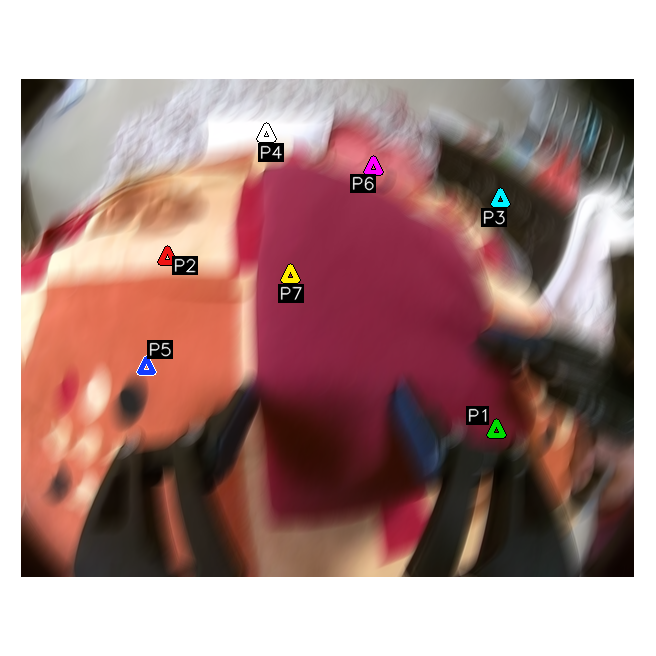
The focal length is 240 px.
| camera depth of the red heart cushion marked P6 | 0.629 m |
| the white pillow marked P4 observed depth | 0.518 m |
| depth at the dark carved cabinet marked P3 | 0.698 m |
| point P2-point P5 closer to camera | Point P5 |
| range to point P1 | 0.117 m |
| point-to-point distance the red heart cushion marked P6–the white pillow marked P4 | 0.362 m |
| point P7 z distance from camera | 0.134 m |
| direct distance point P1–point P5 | 0.247 m |
